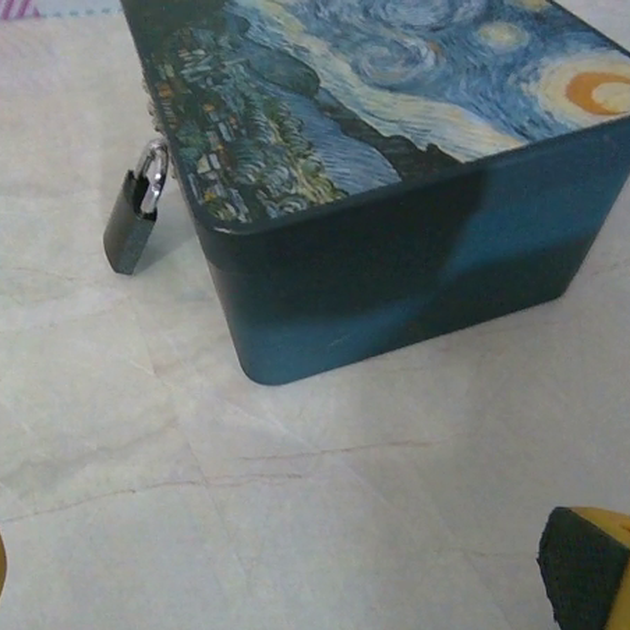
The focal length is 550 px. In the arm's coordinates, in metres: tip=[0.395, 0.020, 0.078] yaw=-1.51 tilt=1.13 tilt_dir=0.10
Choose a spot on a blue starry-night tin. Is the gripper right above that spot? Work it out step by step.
Blue starry-night tin: pixel (411, 166)
Where the gripper would land: (293, 620)
Error right in the picture ≈ 0.035 m
Error up in the picture ≈ 0.084 m
Picture right, in the arm's axes = (cos(yaw), sin(yaw)) = (cos(-1.51), sin(-1.51)) = (0.061, -0.998)
Picture up, in the arm's axes = (-sin(yaw), cos(yaw)) = (0.998, 0.061)
Move = error right * picture right + error up * picture up = 0.035 * (0.061, -0.998) + 0.084 * (0.998, 0.061) = (0.086, -0.030) m
Goal = tip + move = (0.395, 0.020) + (0.086, -0.030) = (0.481, -0.010) m
Length of the move = sqrt(0.086^2 + (-0.030)^2) = 0.091 m
Lined up (within 0.02 m)? 0.091 >= 0.02, so no
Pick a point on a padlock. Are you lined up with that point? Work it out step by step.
Padlock: pixel (131, 222)
Where the gripper would land: (293, 620)
Error right in the picture ≈ -0.054 m
Error up in the picture ≈ 0.130 m
Picture right, in the arm's axes = (cos(yaw), sin(yaw)) = (cos(-1.51), sin(-1.51)) = (0.061, -0.998)
Picture up, in the arm's axes = (-sin(yaw), cos(yaw)) = (0.998, 0.061)
Move = error right * picture right + error up * picture up = -0.054 * (0.061, -0.998) + 0.130 * (0.998, 0.061) = (0.126, 0.062) m
Goal = tip + move = (0.395, 0.020) + (0.126, 0.062) = (0.521, 0.082) m
Length of the move = sqrt(0.126^2 + 0.062^2) = 0.140 m
Lined up (within 0.02 m)? 0.140 >= 0.02, so no
